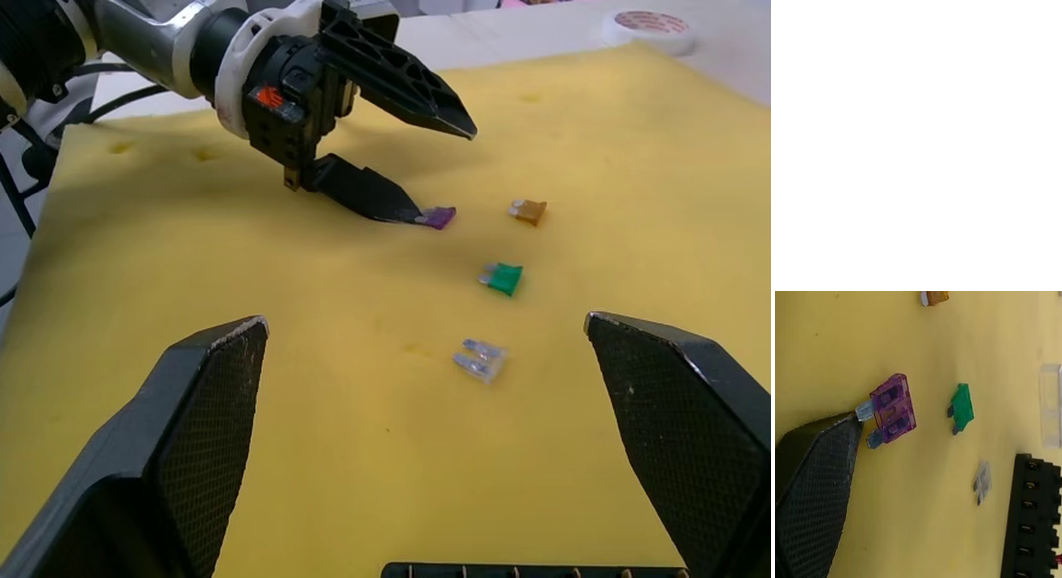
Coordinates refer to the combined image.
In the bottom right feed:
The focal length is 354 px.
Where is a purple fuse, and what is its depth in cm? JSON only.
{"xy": [892, 414], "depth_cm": 10.0}
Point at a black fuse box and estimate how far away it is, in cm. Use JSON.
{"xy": [1029, 530], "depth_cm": 24.0}
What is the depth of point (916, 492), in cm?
12.4
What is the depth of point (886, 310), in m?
0.108
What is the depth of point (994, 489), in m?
0.212
